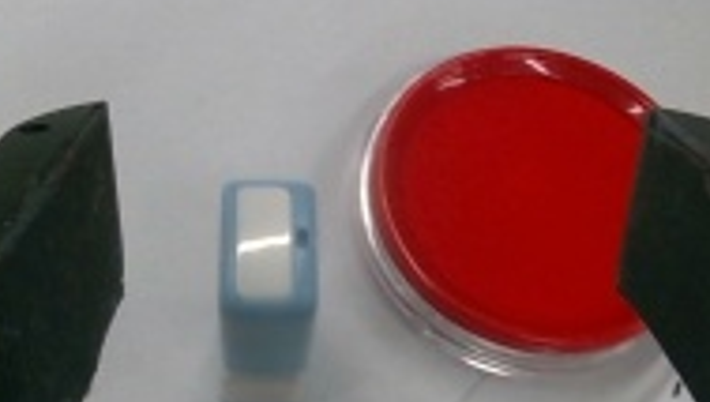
Please tell me whether the spot at pixel (606,343) or the stamp at (268,287) is farther from the camera. Tell me briefly. The spot at pixel (606,343), it's more distant.
Please tell me whether the spot at pixel (272,253) or the spot at pixel (452,155) is farther from the camera. Tell me briefly. The spot at pixel (452,155), it's more distant.
Please tell me whether the red dish at (501,212) or the spot at pixel (617,65) is farther from the camera. Tell me briefly. The spot at pixel (617,65), it's more distant.
How far does the stamp at (268,287) sit from the red dish at (501,212)? Tell me briefly. I'd say 77 mm.
How much distance separates the camera from the spot at pixel (621,313)? Tell me briefly. Somewhere near 172 mm.
